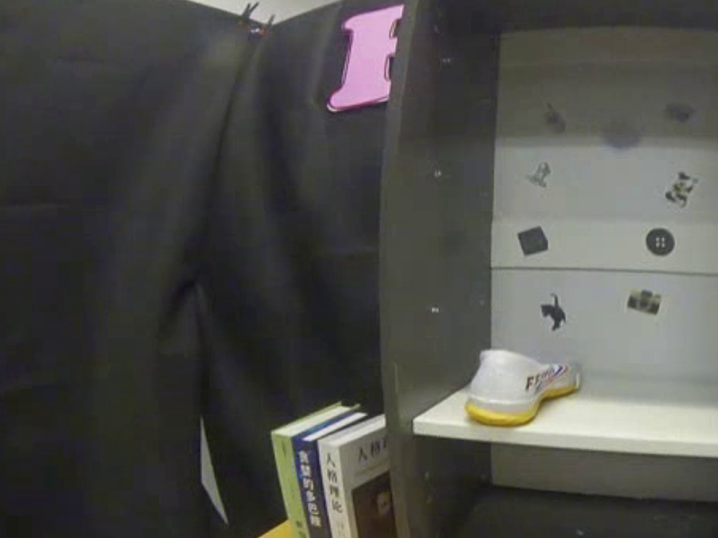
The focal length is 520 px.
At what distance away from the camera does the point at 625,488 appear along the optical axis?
560 mm

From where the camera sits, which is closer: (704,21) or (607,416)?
(607,416)

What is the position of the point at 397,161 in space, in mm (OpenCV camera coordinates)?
(28, -110, 461)

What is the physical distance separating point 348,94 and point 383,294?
758 millimetres

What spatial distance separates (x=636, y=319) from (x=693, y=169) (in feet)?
0.83

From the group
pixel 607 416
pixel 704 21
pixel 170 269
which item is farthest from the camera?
pixel 170 269

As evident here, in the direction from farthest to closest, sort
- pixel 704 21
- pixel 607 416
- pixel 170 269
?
pixel 170 269 → pixel 704 21 → pixel 607 416

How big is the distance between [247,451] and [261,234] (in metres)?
0.51

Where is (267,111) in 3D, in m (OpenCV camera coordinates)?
(-0.235, -0.415, 1.145)

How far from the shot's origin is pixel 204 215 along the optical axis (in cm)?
113.8

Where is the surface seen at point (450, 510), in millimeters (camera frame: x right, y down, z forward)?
(88, 302, 509)

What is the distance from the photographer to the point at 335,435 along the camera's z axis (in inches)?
23.72

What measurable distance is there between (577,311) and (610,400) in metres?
0.19

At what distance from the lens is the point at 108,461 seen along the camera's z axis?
0.88m

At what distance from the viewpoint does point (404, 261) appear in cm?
47.4

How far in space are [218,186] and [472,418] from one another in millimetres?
902

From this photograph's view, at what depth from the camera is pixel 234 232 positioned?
109.2cm

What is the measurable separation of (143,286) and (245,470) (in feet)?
1.60

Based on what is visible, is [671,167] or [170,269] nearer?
[671,167]

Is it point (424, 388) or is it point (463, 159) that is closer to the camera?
point (424, 388)

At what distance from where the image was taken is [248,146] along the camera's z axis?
112.7 centimetres

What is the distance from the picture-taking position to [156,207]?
1.06 metres

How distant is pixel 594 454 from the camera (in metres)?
0.59
